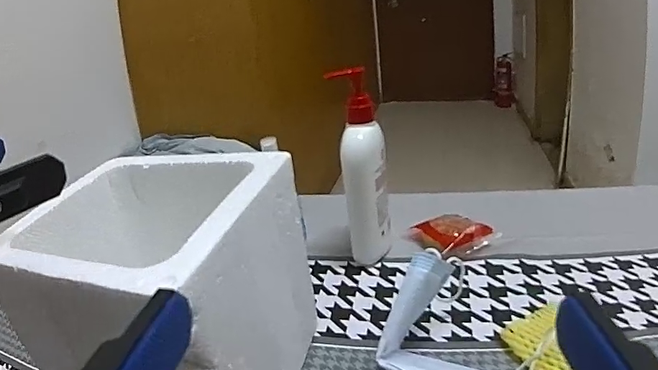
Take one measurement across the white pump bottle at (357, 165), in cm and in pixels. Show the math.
Physical size ≈ 4.5 cm
Opposite edges: (341, 168), (386, 162)
Apparent size = √((386 − 341)² + (168 − 162)²) = 45 px
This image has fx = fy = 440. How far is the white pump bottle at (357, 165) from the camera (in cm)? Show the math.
Distance = focal length × physical size ÷ apparent size = 440 × 4.5 ÷ 45 = 44.0 cm
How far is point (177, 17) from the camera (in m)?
1.427
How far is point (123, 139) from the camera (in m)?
1.525
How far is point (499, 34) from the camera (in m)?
3.653
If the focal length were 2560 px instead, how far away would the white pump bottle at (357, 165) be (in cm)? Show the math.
Distance = focal length × physical size ÷ apparent size = 2560 × 4.5 ÷ 45 = 256.0 cm
